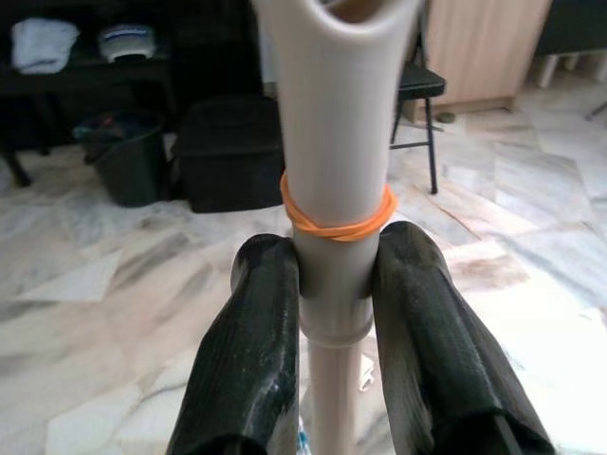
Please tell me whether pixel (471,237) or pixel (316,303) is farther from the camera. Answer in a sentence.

Between pixel (471,237) and pixel (316,303), the more distant from the lens is pixel (471,237).

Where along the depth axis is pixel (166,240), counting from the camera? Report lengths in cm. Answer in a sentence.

The range from the camera to pixel (166,240) is 118.6 cm.

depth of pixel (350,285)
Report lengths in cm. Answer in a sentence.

The range from the camera to pixel (350,285) is 9.0 cm.

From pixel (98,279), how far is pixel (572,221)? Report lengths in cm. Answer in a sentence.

The straight-line distance between pixel (98,279) and pixel (572,221) is 144.1 cm.

